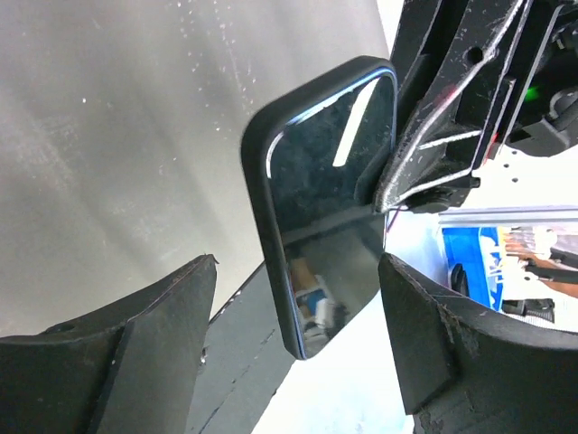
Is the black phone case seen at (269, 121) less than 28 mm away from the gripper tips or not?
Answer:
nope
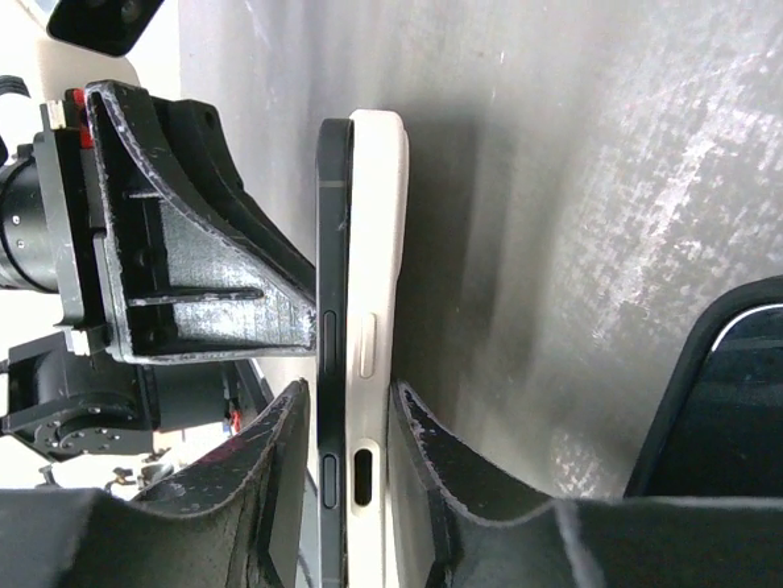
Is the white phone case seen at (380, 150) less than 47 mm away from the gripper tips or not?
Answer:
nope
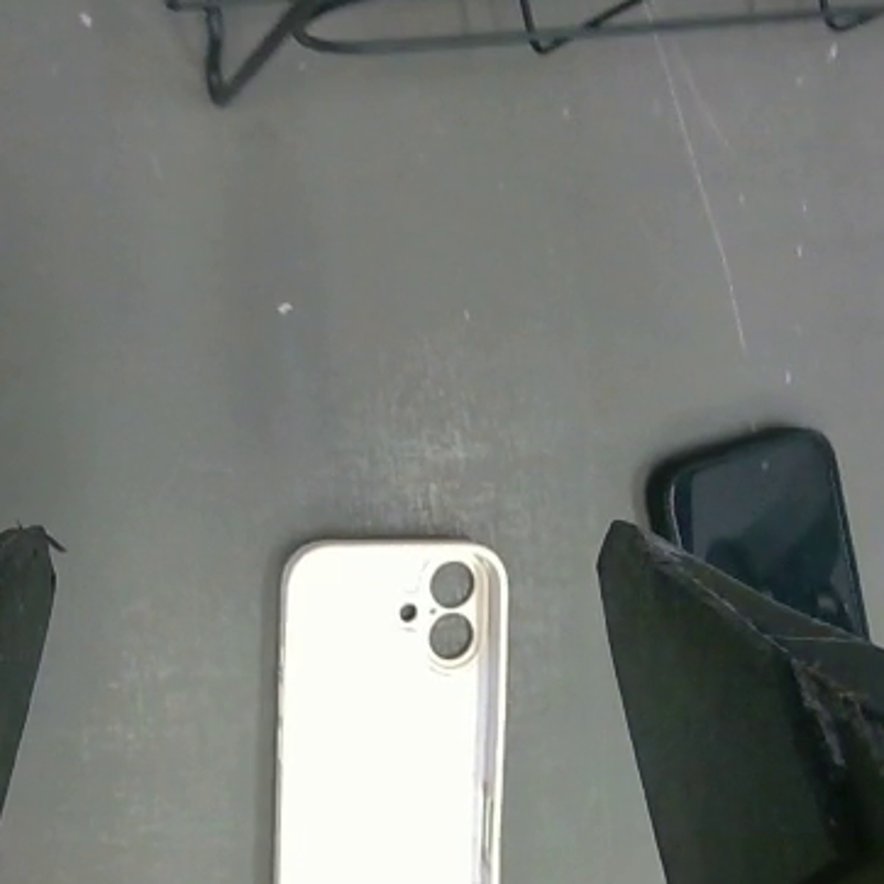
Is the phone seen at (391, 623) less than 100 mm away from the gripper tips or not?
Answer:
nope
